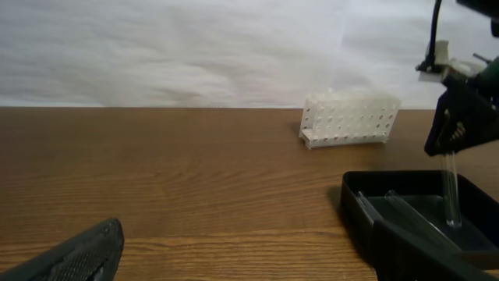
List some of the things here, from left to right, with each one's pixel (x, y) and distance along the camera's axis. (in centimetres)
- white test tube rack: [330, 118], 46.2 cm
- black plastic tray: [479, 243], 30.8 cm

